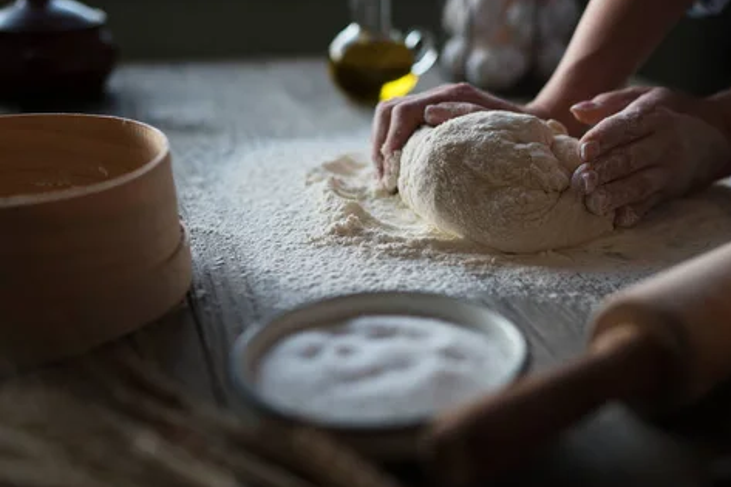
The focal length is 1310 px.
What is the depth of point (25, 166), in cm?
116.8
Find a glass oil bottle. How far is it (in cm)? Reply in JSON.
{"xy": [377, 48], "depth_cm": 175.3}
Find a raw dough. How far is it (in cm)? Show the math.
Position in the image: (498, 183)
Edges: (394, 155), (611, 218)
Span in the image = √((611 − 394)² + (218 − 155)²) = 226 px
Real span ≈ 21.0 cm
Distance = focal length × real span / span in the image = 1310 × 21.0 / 226 = 121.7 cm
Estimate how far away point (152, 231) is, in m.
1.05
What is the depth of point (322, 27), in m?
2.40
